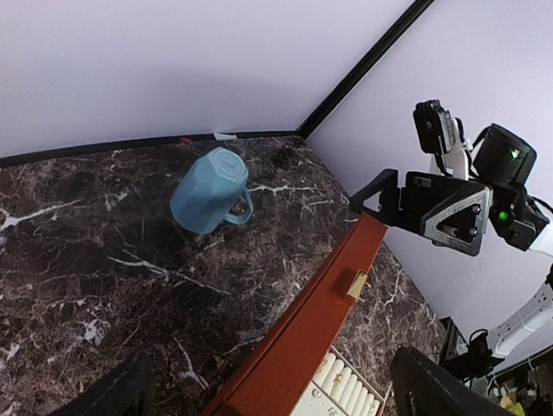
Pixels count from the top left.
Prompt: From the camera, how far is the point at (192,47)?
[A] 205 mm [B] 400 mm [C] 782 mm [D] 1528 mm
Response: [B]

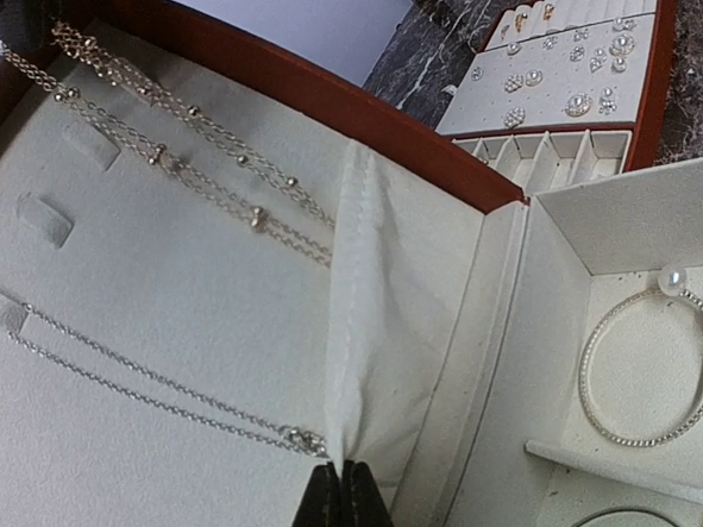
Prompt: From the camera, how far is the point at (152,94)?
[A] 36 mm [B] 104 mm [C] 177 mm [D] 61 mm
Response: [B]

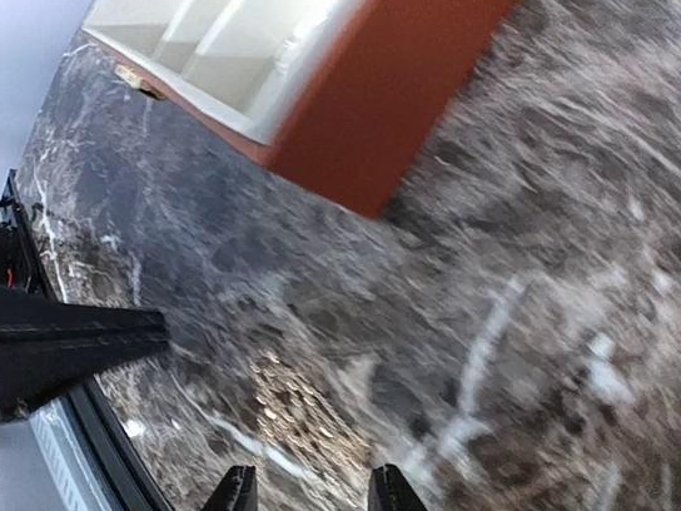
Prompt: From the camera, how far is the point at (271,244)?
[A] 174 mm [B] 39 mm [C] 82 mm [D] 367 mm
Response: [A]

